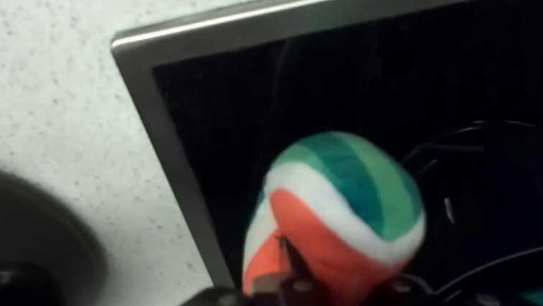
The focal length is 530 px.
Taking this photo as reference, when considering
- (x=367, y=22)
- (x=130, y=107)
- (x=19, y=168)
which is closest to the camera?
(x=367, y=22)

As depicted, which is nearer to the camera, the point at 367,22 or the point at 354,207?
the point at 354,207

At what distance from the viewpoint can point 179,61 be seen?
0.541 feet

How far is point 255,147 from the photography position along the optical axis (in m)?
0.186

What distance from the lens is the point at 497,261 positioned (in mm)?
217

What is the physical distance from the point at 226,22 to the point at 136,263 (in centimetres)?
13.0

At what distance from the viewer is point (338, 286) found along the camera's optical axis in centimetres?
13.1

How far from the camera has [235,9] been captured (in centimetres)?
15.7

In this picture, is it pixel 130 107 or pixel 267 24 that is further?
pixel 130 107

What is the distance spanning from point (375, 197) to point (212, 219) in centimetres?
9.2

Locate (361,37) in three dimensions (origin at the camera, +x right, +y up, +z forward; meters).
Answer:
(0.025, 0.033, 0.158)

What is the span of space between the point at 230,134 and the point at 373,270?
0.074 m

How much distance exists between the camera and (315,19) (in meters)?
0.155

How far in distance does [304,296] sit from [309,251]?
1.6cm

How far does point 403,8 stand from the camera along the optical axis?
15.2 centimetres

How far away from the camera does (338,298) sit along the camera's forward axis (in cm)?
13.2

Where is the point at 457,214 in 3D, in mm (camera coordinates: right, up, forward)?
(68, -23, 201)

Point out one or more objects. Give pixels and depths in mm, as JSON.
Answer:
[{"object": "cooktop", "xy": [217, 101], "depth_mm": 174}]
